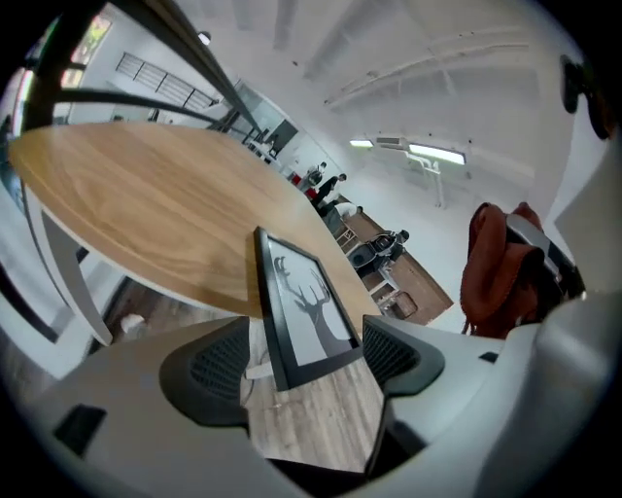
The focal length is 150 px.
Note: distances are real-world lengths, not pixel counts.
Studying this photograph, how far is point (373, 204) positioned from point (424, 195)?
1623 millimetres

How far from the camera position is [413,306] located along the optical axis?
265.8cm

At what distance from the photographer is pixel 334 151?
5.516 meters

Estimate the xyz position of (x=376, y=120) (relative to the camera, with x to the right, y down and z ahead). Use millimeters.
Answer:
(1881, -3598, 3171)

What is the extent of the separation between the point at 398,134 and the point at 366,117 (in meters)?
1.201

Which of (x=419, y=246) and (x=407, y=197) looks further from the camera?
(x=407, y=197)

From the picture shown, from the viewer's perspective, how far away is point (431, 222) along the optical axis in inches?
118.24

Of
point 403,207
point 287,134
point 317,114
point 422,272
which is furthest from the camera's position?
point 287,134

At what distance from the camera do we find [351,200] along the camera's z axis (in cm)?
552.8

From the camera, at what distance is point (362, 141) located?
3.857 meters

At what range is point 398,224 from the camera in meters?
3.680

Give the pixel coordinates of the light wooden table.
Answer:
(136, 195)

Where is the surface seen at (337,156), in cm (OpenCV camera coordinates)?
(118.8, -390.5, 564.3)

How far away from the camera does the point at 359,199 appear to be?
17.161 ft

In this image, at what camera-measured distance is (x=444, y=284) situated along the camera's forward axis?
233.8cm

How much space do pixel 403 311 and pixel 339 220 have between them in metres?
2.971

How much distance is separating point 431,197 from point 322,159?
14.553 ft

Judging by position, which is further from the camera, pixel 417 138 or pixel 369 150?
pixel 369 150
